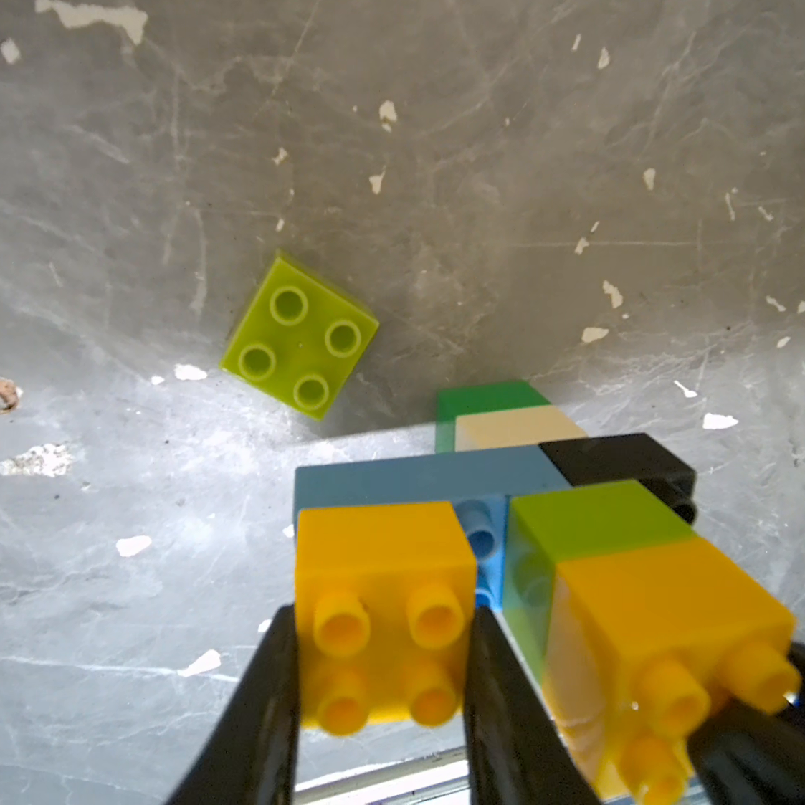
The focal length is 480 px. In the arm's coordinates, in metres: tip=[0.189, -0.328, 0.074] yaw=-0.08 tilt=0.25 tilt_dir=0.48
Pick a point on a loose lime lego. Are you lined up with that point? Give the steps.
Loose lime lego: at (300, 337)
Where the gripper would land: (373, 638)
Gap right in the picture ≈ -0.009 m
Gap up in the picture ≈ 0.044 m
Picture right, in the arm's axes = (cos(yaw), sin(yaw)) = (cos(-0.08), sin(-0.08)) = (0.997, -0.080)
Picture up, in the arm's axes = (-sin(yaw), cos(yaw)) = (0.080, 0.997)
Move = gap right * picture right + gap up * picture up = -0.009 * (0.997, -0.080) + 0.044 * (0.080, 0.997) = (-0.005, 0.045) m
Target = tip + move = (0.189, -0.328) + (-0.005, 0.045) = (0.184, -0.283) m
Length of the move = sqrt((-0.005)^2 + 0.045^2) = 0.045 m
Lined up (within 0.02 m)? 0.045 >= 0.02, so no
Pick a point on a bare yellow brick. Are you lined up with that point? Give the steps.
Bare yellow brick: at (381, 556)
Where the gripper would land: (373, 638)
Gap right in the picture ≈ 0.000 m
Gap up in the picture ≈ 0.021 m
Picture right, in the arm's axes = (cos(yaw), sin(yaw)) = (cos(-0.08), sin(-0.08)) = (0.997, -0.080)
Picture up, in the arm's axes = (-sin(yaw), cos(yaw)) = (0.080, 0.997)
Move = gap right * picture right + gap up * picture up = 0.000 * (0.997, -0.080) + 0.021 * (0.080, 0.997) = (0.002, 0.021) m
Target = tip + move = (0.189, -0.328) + (0.002, 0.021) = (0.191, -0.307) m
Length of the move = sqrt(0.002^2 + 0.021^2) = 0.021 m
Lined up (within 0.02 m)? 0.021 >= 0.02, so no
